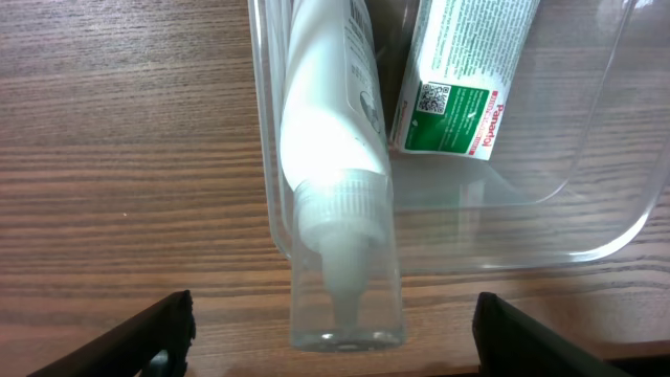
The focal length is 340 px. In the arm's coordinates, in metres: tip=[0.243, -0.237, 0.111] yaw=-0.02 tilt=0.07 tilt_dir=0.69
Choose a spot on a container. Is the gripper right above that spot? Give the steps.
Container: pixel (545, 205)
Going straight down, the gripper lands at: (332, 309)
Offset right in the picture ≈ 0.149 m
Offset up in the picture ≈ -0.031 m, after correcting for the viewing angle (in raw pixels, the point is above the landing spot)
Picture right, in the arm's axes = (cos(yaw), sin(yaw)) = (cos(-0.02), sin(-0.02)) = (1.000, -0.020)
Picture up, in the arm's axes = (-sin(yaw), cos(yaw)) = (0.020, 1.000)
Move = offset right × picture right + offset up × picture up = 0.149 × (1.000, -0.020) + (-0.031) × (0.020, 1.000) = (0.148, -0.034) m
New position = tip + move = (0.243, -0.237) + (0.148, -0.034) = (0.391, -0.271) m
Length of the move = √(0.148² + (-0.034)²) = 0.152 m
Lined up (within 0.02 m)? 0.152 ≥ 0.02, so no
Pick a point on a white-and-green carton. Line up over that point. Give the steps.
White-and-green carton: pixel (471, 31)
Going straight down, the gripper lands at: (332, 309)
Offset right in the picture ≈ 0.064 m
Offset up in the picture ≈ 0.073 m
Picture right, in the arm's axes = (cos(yaw), sin(yaw)) = (cos(-0.02), sin(-0.02)) = (1.000, -0.020)
Picture up, in the arm's axes = (-sin(yaw), cos(yaw)) = (0.020, 1.000)
Move = offset right × picture right + offset up × picture up = 0.064 × (1.000, -0.020) + 0.073 × (0.020, 1.000) = (0.065, 0.072) m
New position = tip + move = (0.243, -0.237) + (0.065, 0.072) = (0.308, -0.165) m
Length of the move = √(0.065² + 0.072²) = 0.097 m
Lined up before the move (within 0.02 m)? 0.097 ≥ 0.02, so no
